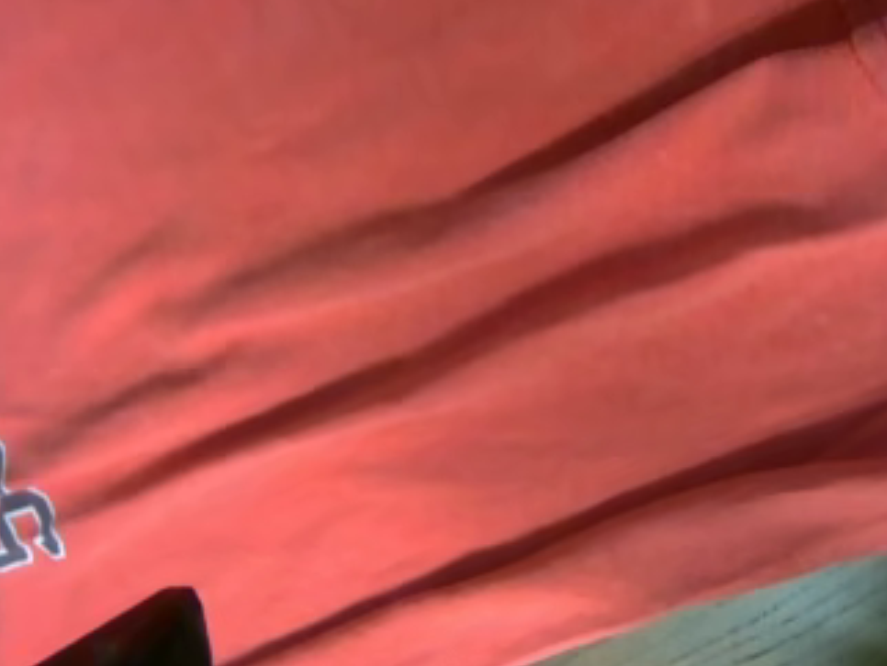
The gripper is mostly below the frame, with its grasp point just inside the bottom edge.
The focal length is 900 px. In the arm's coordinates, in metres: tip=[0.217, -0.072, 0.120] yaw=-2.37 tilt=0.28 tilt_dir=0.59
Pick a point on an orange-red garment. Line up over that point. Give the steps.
Orange-red garment: pixel (417, 240)
Where the gripper would land: (724, 278)
Offset right in the image ≈ -0.081 m
Offset up in the image ≈ 0.003 m
Image right, in the arm's axes = (cos(yaw), sin(yaw)) = (cos(-2.37), sin(-2.37)) = (-0.717, -0.697)
Image up, in the arm's axes = (-sin(yaw), cos(yaw)) = (0.697, -0.717)
Move = offset right · image right + offset up · image up = -0.081 · (-0.717, -0.697) + 0.003 · (0.697, -0.717) = (0.060, 0.054) m
Goal = tip + move = (0.217, -0.072) + (0.060, 0.054) = (0.277, -0.018) m
Distance to move = √(0.060² + 0.054²) = 0.081 m
Lined up already (within 0.02 m)? 0.081 ≥ 0.02, so no
